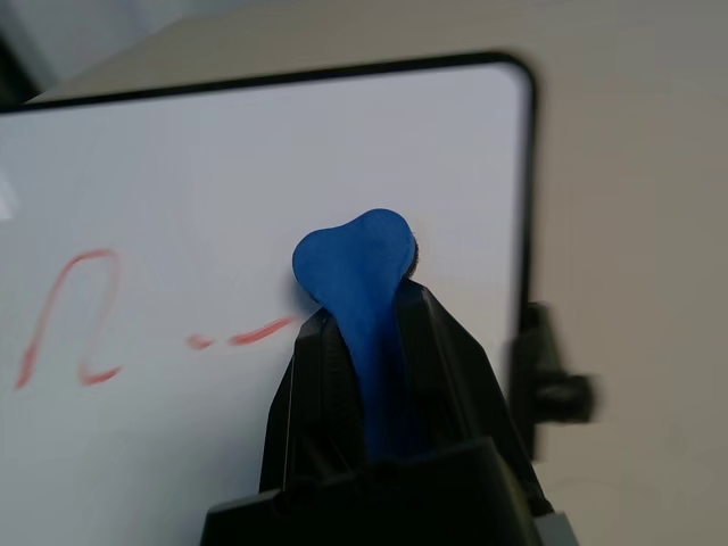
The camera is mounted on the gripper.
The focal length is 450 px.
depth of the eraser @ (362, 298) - 0.119 m.
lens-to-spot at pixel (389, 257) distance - 0.124 m.
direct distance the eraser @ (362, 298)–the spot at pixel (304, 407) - 0.038 m.
